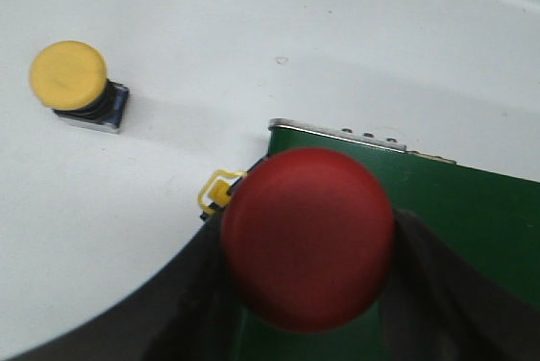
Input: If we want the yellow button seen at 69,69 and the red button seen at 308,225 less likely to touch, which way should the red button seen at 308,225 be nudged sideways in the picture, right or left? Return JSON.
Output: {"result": "right"}
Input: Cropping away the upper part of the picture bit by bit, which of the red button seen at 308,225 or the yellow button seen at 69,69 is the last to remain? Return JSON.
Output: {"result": "the red button"}
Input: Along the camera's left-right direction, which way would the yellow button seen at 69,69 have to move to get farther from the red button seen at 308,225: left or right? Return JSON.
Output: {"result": "left"}
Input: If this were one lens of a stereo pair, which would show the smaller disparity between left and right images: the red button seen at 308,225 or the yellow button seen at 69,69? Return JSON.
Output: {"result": "the yellow button"}
